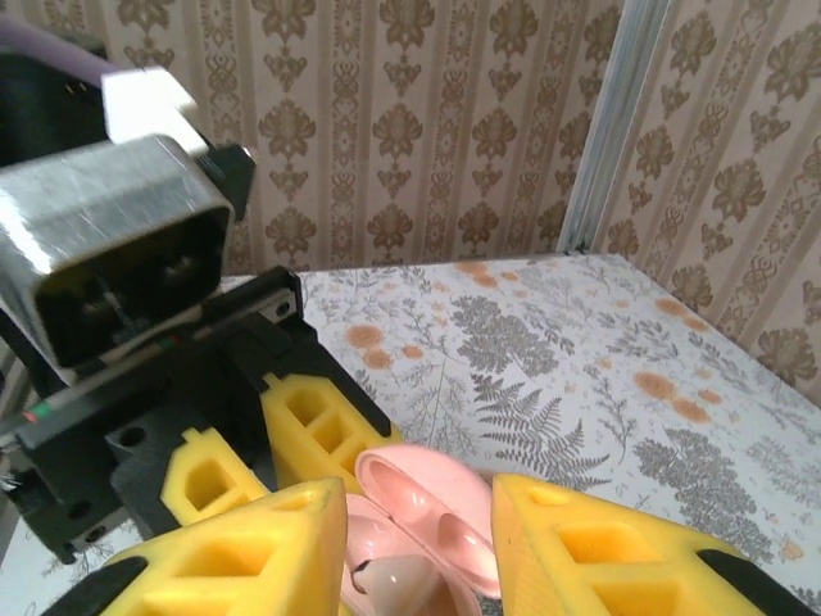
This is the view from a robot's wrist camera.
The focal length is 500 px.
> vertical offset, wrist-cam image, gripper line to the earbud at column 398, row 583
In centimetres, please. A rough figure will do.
down 3 centimeters
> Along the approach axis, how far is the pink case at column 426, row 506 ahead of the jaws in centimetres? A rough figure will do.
approx. 2 centimeters
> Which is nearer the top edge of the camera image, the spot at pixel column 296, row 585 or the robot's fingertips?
the robot's fingertips
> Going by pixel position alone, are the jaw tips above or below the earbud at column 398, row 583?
above
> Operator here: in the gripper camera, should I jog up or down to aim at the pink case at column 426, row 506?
down
